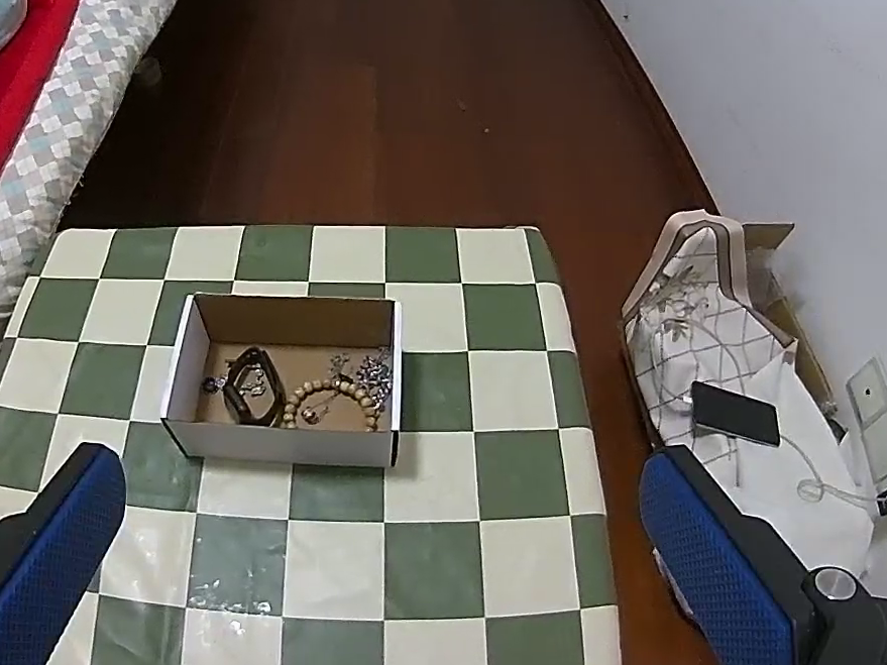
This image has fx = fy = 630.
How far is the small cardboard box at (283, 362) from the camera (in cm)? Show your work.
Actual span ≈ 14.1 cm
Edge pixels: (279, 462), (286, 296)
Apparent span = sqrt((286 - 279)^2 + (462 - 296)^2) = 166 px
Distance from the camera = focal length * actual span / apparent span = 630 * 14.1 / 166 = 53.5 cm
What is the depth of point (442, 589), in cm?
43.7
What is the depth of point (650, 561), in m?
0.848
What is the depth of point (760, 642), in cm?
6.5
